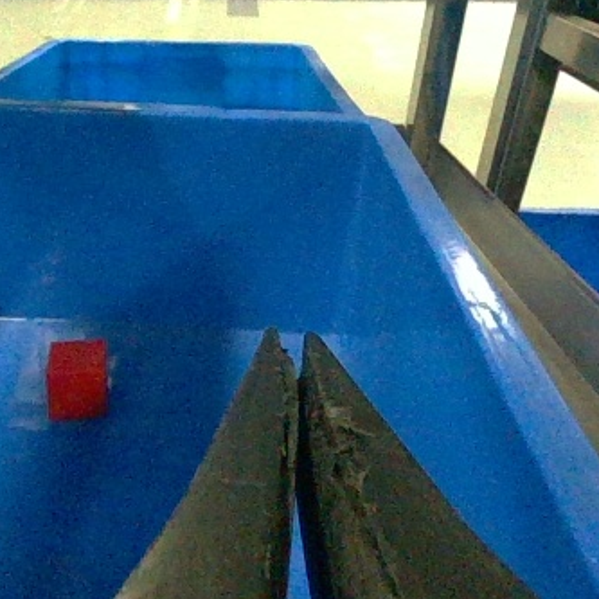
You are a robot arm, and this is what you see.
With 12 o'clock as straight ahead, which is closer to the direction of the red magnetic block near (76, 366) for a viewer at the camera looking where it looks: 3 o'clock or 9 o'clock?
9 o'clock
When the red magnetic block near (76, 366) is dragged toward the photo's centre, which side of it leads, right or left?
right
